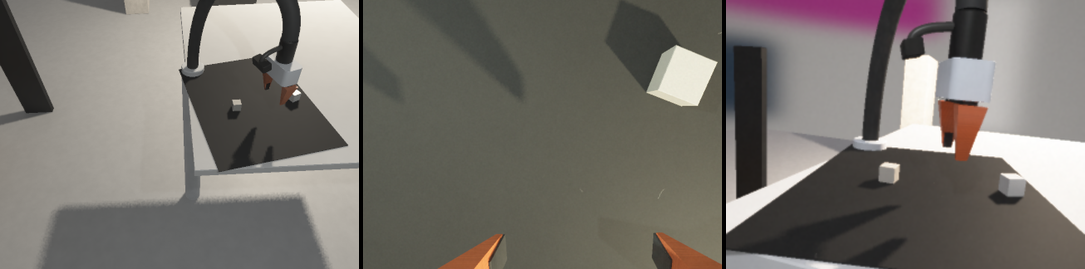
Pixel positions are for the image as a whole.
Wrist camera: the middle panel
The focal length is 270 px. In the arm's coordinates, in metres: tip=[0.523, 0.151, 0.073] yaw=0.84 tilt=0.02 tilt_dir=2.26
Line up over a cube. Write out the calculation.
Cube: at (681, 77)
Where the gripper would land: (577, 201)
Gap right in the image ≈ 0.064 m
Gap up in the image ≈ 0.091 m
Image right, in the arm's axes = (cos(yaw), sin(yaw)) = (cos(0.84), sin(0.84)) = (0.667, 0.745)
Image up, in the arm's axes = (-sin(yaw), cos(yaw)) = (-0.745, 0.667)
Move = gap right * image right + gap up * image up = 0.064 * (0.667, 0.745) + 0.091 * (-0.745, 0.667) = (-0.025, 0.108) m
New position = tip + move = (0.523, 0.151) + (-0.025, 0.108) = (0.498, 0.259) m
Distance to move = sqrt((-0.025)^2 + 0.108^2) = 0.111 m
Lined up to begin with (within 0.02 m)? 0.111 >= 0.02, so no
